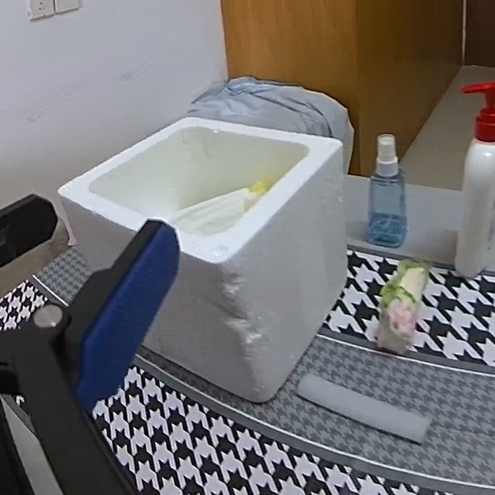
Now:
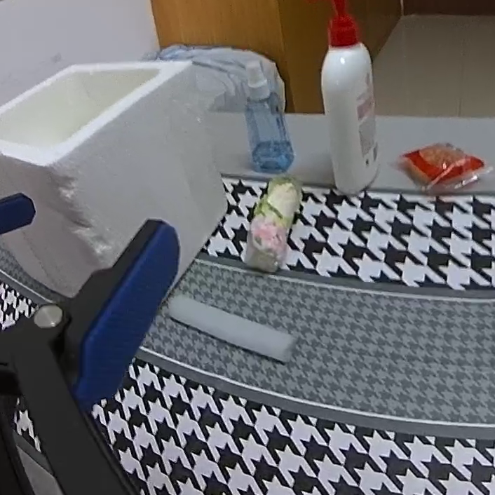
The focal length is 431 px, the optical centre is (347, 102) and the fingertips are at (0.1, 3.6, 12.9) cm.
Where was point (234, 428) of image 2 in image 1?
out of view
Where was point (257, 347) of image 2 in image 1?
[392, 428]
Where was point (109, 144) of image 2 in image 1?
[273, 236]
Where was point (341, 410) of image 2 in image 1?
[475, 486]
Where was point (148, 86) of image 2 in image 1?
[304, 168]
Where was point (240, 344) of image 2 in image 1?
[374, 425]
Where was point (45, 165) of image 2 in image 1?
[213, 261]
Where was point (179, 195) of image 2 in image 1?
[317, 277]
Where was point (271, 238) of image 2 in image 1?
[406, 323]
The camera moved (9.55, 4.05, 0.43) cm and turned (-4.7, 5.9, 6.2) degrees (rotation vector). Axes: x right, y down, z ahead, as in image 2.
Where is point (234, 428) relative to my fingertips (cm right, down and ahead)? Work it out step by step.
Match in image 1: out of view, so can't triangulate
Depth ~ 20.6 cm
Right of the camera ~ -7.1 cm
Down from the camera ~ 20.6 cm
Offset = (right, down, depth) - fingertips = (-7.1, 20.6, 20.6) - (0.1, 3.6, 12.9) = (-7.2, 17.0, 7.7) cm
Between the fingers? no
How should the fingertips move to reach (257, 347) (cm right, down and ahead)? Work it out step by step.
Match in image 1: (392, 428)
Lens distortion: too large to triangulate
Depth ~ 25.9 cm
Right of the camera ~ -6.3 cm
Down from the camera ~ 17.0 cm
Offset = (right, down, depth) - fingertips = (-6.3, 17.0, 25.9) - (0.1, 3.6, 12.9) = (-6.4, 13.4, 13.0) cm
Between the fingers? no
